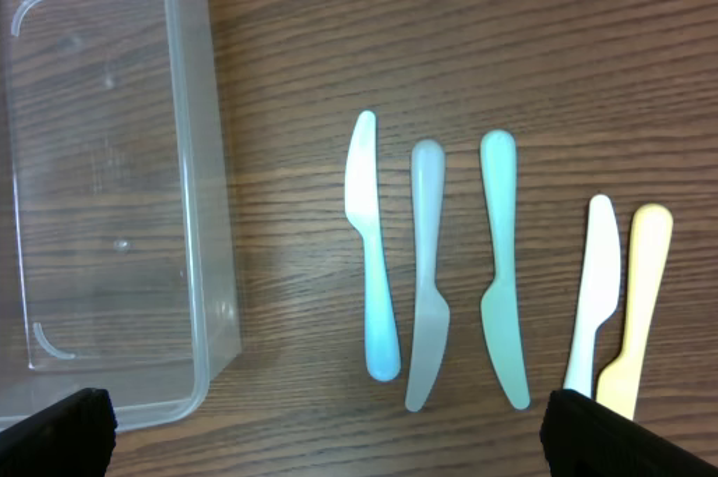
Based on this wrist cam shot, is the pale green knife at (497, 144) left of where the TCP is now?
No.
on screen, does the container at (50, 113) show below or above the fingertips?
Above.
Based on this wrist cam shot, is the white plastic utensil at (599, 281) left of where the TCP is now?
No.
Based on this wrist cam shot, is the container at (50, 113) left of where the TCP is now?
Yes.
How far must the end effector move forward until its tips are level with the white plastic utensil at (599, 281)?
About 17.6 cm.
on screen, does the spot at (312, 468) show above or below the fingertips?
Below.
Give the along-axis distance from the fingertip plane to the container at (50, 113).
About 27.2 cm.
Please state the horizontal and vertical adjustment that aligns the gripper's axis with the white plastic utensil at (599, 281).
Right 17.2 cm, down 6.3 cm.
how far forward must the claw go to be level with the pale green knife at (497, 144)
About 22.0 cm.
